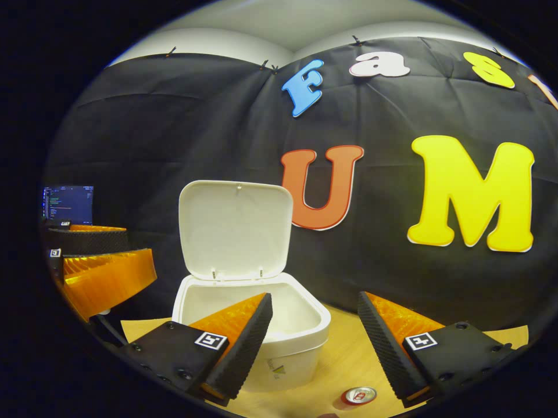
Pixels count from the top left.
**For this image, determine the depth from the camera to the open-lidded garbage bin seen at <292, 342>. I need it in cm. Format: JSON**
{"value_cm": 17.2}

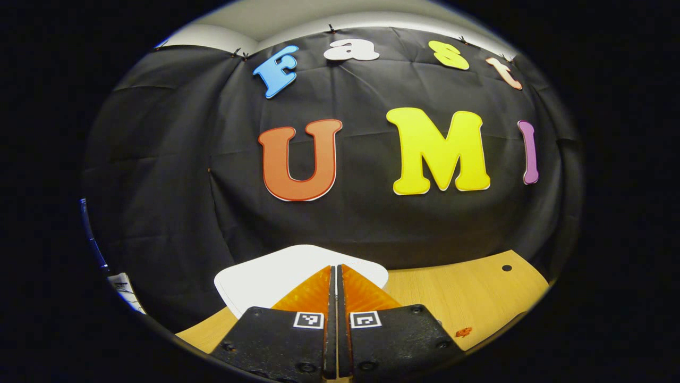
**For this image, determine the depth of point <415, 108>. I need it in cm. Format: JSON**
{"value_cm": 44.5}

